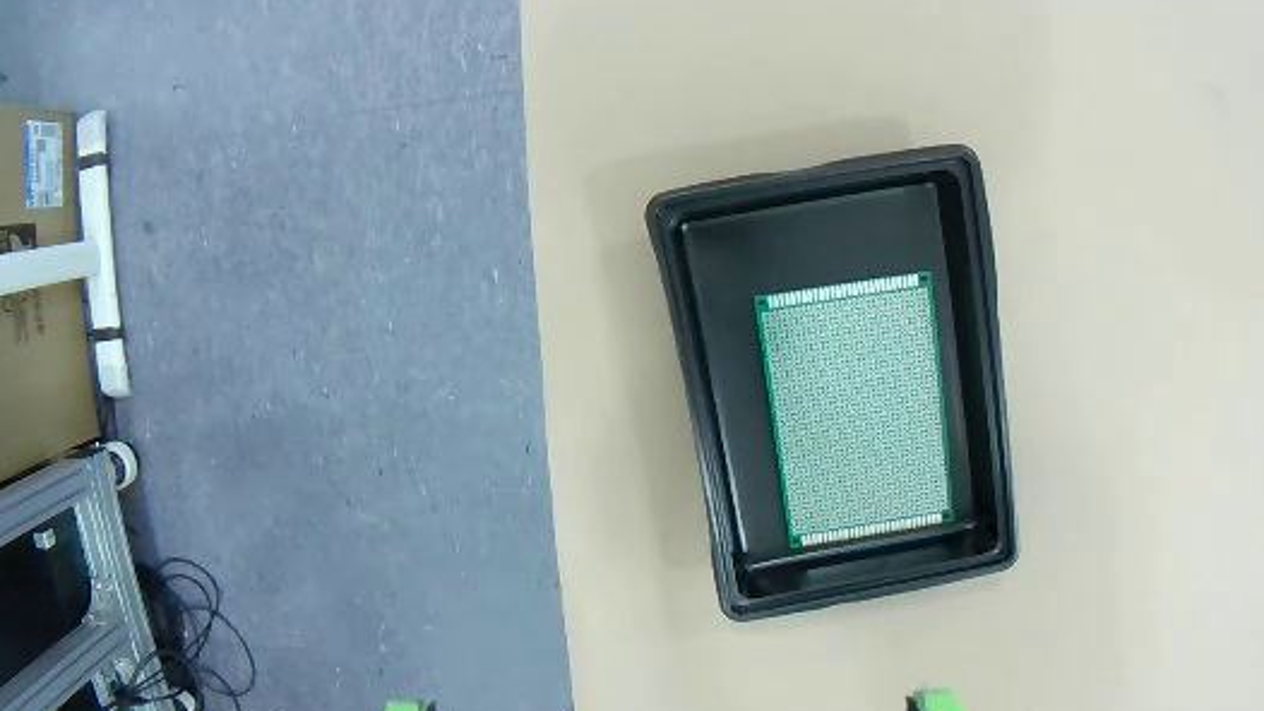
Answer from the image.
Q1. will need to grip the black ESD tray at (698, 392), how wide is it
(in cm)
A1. Maybe 13.3 cm.

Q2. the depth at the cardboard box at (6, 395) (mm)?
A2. Close to 1056 mm.

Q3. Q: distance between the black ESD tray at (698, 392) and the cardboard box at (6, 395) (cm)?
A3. approx 126.2 cm

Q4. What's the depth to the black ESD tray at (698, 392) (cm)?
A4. Roughly 35.1 cm from the viewpoint.

